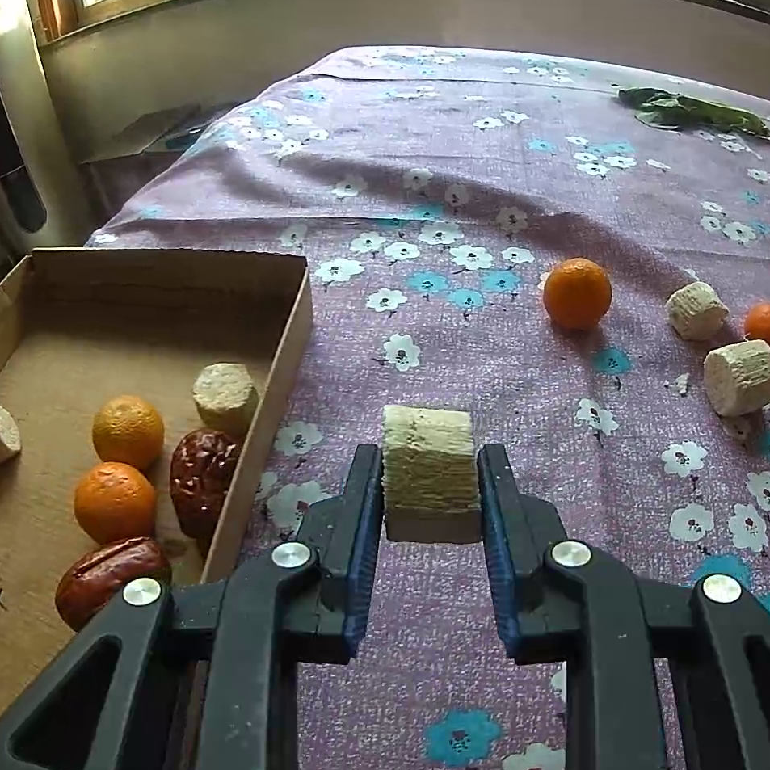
**Question:** Planning a pinch grasp on the pale beige cylindrical chunk: how wide is it, in cm?
**Answer:** 2.0 cm

**Question:** As seen in the photo, which lies farther from the camera: the cardboard tray or the pale beige cylindrical chunk?
**Answer:** the cardboard tray

